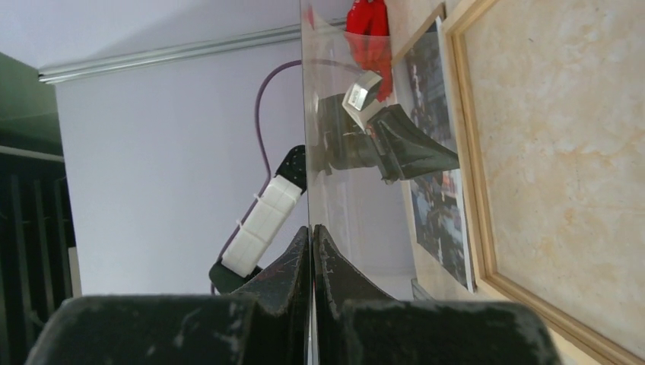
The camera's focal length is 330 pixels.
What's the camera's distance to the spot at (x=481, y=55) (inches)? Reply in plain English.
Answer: In this image, the depth of the spot at (x=481, y=55) is roughly 14.2 inches.
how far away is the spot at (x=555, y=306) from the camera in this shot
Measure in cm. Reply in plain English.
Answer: Relative to the camera, the spot at (x=555, y=306) sits at a depth of 30.2 centimetres.
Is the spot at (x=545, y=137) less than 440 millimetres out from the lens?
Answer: Yes
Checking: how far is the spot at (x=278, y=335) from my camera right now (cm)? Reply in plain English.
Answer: The distance from the camera to the spot at (x=278, y=335) is 4.8 centimetres.
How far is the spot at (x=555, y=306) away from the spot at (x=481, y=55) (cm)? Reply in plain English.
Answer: The straight-line distance between the spot at (x=555, y=306) and the spot at (x=481, y=55) is 26.6 centimetres.
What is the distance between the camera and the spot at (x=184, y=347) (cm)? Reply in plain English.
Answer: Looking through the camera, the spot at (x=184, y=347) is about 3.0 centimetres away.
